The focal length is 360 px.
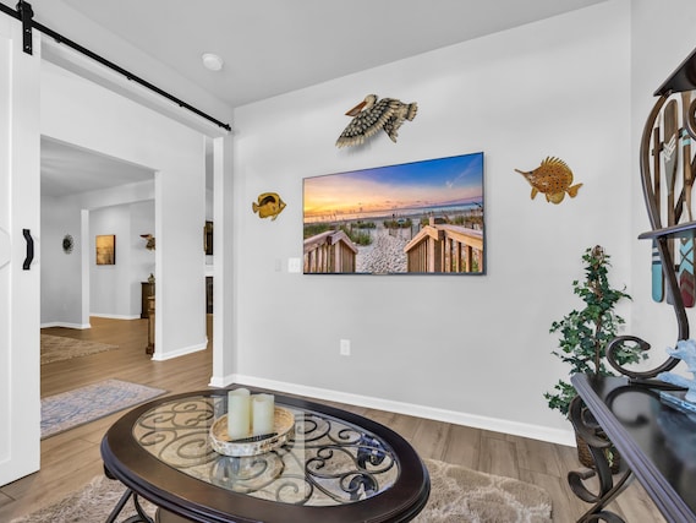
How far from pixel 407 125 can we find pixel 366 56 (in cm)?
59

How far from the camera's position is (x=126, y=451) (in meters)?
1.20

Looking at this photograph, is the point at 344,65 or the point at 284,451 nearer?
the point at 284,451

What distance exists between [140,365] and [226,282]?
1.78 m

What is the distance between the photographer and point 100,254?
7.92 meters

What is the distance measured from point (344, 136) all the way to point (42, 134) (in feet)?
9.16

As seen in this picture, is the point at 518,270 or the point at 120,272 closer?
the point at 518,270

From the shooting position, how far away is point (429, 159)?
8.31 feet

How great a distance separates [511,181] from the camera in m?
2.31

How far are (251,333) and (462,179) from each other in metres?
2.23

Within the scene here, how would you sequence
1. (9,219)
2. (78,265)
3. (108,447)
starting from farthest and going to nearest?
(78,265) → (9,219) → (108,447)

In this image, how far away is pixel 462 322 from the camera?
2.44 metres

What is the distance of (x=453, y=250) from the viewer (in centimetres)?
246

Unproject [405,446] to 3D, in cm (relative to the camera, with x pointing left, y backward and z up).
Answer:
(-20, -122, -63)

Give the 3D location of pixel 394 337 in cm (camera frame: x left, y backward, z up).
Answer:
(-35, -267, -56)

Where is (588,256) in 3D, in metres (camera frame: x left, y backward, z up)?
(-1.37, -2.04, 0.03)

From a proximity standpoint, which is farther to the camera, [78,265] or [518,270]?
[78,265]

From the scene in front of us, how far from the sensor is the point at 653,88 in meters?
1.72

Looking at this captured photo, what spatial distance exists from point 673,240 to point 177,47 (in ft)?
10.2

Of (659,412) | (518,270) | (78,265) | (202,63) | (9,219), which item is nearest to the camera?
(659,412)

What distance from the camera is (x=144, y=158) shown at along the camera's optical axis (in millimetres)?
4210

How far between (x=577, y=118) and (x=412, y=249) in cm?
127

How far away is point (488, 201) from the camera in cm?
237
